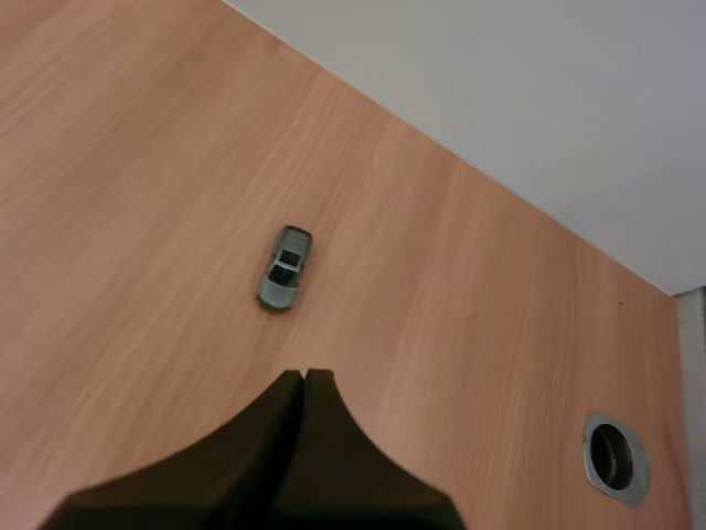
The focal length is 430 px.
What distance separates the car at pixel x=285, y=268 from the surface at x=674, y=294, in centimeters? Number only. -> 48.4
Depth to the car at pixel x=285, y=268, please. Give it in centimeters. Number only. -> 30.2
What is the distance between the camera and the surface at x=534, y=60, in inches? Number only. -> 13.5
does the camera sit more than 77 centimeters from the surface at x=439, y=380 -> no
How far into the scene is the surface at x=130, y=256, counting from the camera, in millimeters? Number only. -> 283
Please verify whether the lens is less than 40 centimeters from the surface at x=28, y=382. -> yes
